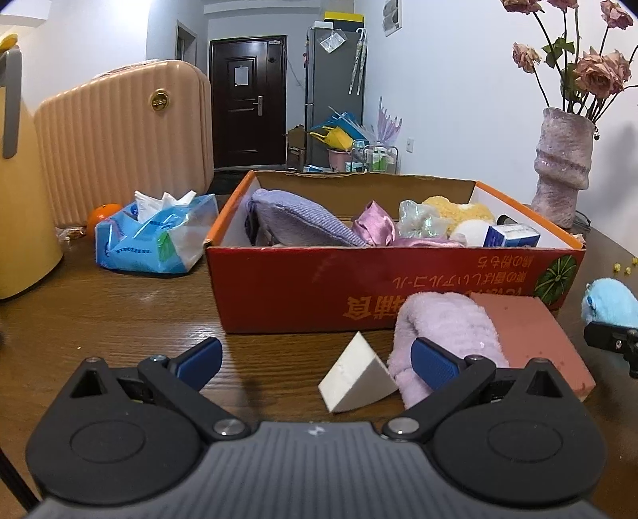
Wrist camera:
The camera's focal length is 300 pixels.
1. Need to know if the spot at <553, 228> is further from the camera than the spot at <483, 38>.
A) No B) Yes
A) No
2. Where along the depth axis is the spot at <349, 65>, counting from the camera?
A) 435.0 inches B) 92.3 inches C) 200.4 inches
B) 92.3 inches
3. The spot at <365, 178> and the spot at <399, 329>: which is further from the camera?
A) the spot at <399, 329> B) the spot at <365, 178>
B) the spot at <365, 178>
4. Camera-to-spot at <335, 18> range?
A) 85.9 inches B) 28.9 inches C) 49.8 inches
A) 85.9 inches
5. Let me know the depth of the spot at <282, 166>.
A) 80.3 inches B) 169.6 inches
B) 169.6 inches
